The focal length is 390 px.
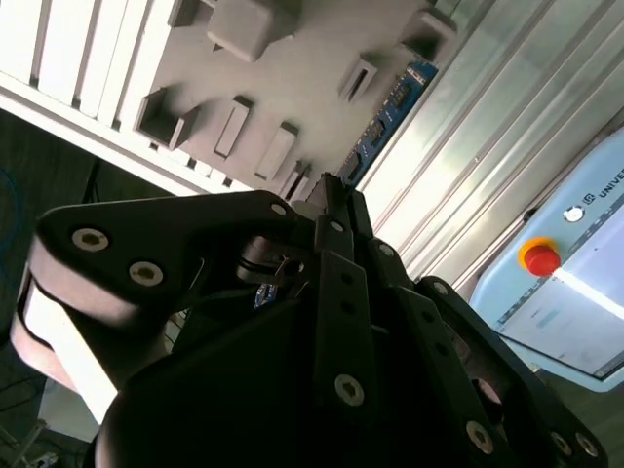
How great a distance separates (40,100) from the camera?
0.365 m

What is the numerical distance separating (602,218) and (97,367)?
1.391ft

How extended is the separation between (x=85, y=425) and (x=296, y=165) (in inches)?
83.07

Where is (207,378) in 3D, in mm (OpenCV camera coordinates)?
(-17, 25, 64)

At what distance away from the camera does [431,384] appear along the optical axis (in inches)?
3.00

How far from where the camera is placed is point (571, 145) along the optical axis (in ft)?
1.160

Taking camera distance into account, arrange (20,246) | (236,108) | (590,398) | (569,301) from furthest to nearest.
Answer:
(590,398), (20,246), (569,301), (236,108)

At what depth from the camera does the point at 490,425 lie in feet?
0.237

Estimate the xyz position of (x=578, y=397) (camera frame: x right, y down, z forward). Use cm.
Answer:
(123.6, 76.8, 176.1)

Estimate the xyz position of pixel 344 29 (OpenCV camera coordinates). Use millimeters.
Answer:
(28, -164, 313)

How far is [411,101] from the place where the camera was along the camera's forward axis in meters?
0.148

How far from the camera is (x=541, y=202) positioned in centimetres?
38.2

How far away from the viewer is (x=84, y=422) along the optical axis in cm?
184.9

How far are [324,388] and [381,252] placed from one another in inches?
2.77

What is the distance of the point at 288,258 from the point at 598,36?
0.350 m

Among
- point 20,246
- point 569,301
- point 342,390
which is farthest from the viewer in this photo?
point 20,246

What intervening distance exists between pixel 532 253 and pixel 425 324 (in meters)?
0.327

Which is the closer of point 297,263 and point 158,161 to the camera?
point 297,263

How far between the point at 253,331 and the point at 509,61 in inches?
13.57

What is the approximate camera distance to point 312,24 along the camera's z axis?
0.313 meters

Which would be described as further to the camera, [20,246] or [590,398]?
[590,398]

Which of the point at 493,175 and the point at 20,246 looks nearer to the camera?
the point at 493,175

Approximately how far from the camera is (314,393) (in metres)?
0.064
